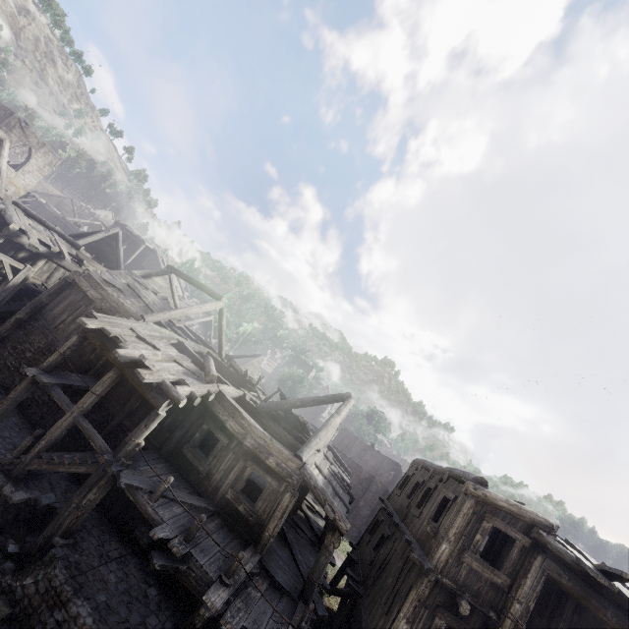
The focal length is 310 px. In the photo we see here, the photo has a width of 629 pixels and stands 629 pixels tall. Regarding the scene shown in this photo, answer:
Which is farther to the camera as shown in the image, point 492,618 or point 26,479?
point 26,479

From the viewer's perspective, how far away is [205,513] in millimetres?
10422

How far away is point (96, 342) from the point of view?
11.3 meters

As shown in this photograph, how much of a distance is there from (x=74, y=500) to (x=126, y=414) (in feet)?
11.5

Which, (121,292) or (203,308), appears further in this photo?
(203,308)

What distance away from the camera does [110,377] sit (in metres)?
10.8

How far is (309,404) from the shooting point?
15.0 metres

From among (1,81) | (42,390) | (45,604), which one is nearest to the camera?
(45,604)

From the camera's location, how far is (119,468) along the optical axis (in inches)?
375

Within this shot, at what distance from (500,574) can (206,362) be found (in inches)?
502

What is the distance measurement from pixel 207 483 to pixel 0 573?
18.0 ft

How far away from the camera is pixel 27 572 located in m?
8.54

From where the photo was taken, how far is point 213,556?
9031 mm

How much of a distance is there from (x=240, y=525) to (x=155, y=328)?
912 centimetres

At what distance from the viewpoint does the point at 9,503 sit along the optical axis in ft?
30.7

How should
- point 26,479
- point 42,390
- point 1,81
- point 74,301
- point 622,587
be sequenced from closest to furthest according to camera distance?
point 622,587 < point 26,479 < point 42,390 < point 74,301 < point 1,81

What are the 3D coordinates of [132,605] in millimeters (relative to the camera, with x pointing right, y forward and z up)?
(-5172, 8922, -8267)

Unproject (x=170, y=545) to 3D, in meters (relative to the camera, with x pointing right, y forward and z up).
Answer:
(-3.83, 8.37, -6.16)

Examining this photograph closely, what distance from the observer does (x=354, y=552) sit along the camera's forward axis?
1620 cm

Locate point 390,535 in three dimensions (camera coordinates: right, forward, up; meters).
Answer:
(3.28, 13.55, -9.50)

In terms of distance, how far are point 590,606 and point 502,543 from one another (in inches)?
91.7

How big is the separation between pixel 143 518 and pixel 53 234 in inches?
733

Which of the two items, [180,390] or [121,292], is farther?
[121,292]
